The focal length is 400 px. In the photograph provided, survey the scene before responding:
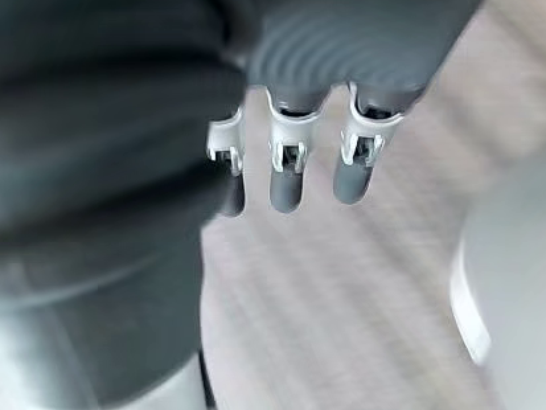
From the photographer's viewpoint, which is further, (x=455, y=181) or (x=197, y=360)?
(x=455, y=181)

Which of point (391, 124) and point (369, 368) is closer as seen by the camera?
point (391, 124)

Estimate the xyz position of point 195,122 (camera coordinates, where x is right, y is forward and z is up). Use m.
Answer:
(-0.012, 0.063, 0.013)

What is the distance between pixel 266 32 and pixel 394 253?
1.618ft

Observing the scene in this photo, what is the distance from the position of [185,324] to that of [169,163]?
28 millimetres

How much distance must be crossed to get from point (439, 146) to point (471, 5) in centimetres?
47.4

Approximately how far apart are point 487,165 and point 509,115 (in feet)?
0.209

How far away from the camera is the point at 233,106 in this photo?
7.2 cm

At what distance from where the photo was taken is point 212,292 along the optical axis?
62.1 cm

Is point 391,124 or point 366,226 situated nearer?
point 391,124

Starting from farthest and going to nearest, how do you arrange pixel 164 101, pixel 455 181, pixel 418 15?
pixel 455 181 → pixel 418 15 → pixel 164 101

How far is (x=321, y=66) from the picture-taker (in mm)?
88

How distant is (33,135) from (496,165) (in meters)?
0.543

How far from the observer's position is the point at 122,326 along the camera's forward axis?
59mm

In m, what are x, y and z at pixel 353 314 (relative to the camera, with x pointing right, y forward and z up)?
(0.110, 0.540, -0.150)

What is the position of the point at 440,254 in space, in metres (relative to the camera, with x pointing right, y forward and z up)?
(0.212, 0.511, -0.064)

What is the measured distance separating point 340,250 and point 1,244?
0.526m

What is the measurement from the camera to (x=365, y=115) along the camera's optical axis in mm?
142

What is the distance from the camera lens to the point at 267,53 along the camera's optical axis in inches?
3.20

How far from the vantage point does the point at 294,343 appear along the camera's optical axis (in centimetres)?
56.5

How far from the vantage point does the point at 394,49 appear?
8.8 cm

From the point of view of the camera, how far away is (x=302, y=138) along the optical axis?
157 mm

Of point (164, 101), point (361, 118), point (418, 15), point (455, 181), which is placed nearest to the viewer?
point (164, 101)
